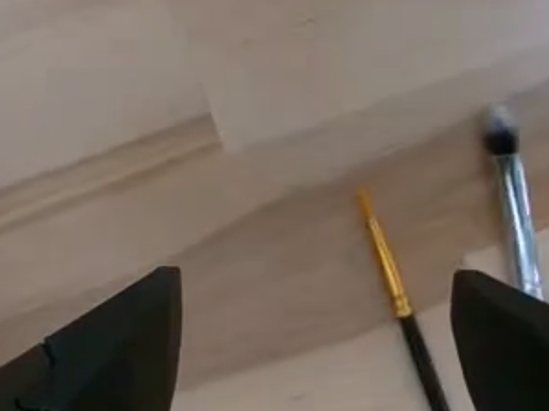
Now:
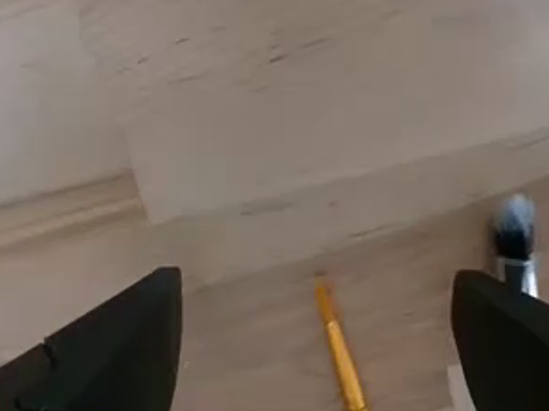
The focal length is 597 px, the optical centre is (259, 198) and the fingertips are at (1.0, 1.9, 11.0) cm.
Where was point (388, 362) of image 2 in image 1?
[420, 253]
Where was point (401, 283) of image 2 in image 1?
[423, 184]
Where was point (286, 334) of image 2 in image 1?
[335, 236]
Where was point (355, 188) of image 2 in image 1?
[379, 111]
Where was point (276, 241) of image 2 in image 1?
[323, 159]
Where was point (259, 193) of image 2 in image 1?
[307, 122]
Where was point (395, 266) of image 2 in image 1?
[417, 171]
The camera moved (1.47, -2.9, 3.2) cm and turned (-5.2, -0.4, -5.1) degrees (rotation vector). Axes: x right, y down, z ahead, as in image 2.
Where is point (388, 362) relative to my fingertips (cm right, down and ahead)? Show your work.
In image 1: (420, 253)
Lens distortion: small
Without the rotation = (420, 253) rotated by (5.2, 0.4, 5.1) degrees = (421, 213)
Parallax in y = 213 - 362 = -149 px
Pixels from centre = 213 - 198 = 15 px
Depth = (focal length * move down - pixels from centre * move ahead) / parallax = (597 * (-2.9) - 15 * 3.2) / (-149) = (-1731.3 - 48) / (-149) = -1779.3 / (-149) = 11.9 cm
Right of the camera = (x - centre x) * depth / focal length = (388 - 259) * 11.9 / 597 = 2.6 cm
Down from the camera = (y - centre y) * depth / focal length = (362 - 198) * 11.9 / 597 = 3.3 cm
From the fingertips = (right, down, depth) - fingertips = (2.6, 3.3, 11.9) - (1.0, 1.9, 11.0) = (1.6, 1.4, 0.9) cm
Between the fingers? maybe
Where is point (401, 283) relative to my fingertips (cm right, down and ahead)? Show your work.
In image 1: (423, 184)
Lens distortion: small
Without the rotation = (423, 184) rotated by (5.2, 0.4, 5.1) degrees = (431, 144)
Parallax in y = 144 - 283 = -139 px
Pixels from centre = 144 - 198 = -54 px
Depth = (focal length * move down - pixels from centre * move ahead) / parallax = (597 * (-2.9) - (-54) * 3.2) / (-139) = (-1731.3 - (-172.8)) / (-139) = -1558.5 / (-139) = 11.2 cm
Right of the camera = (x - centre x) * depth / focal length = (401 - 259) * 11.2 / 597 = 2.7 cm
Down from the camera = (y - centre y) * depth / focal length = (283 - 198) * 11.2 / 597 = 1.6 cm
From the fingertips = (right, down, depth) - fingertips = (2.7, 1.6, 11.2) - (1.0, 1.9, 11.0) = (1.7, -0.3, 0.2) cm
Between the fingers? yes
